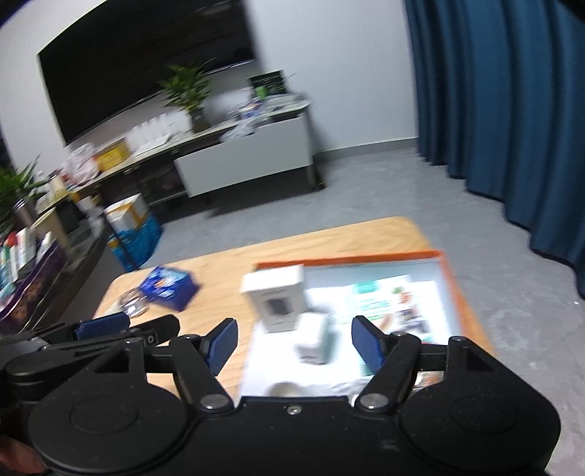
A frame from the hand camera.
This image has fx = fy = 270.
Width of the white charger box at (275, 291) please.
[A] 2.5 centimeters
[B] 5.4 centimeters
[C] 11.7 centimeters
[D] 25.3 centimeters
B
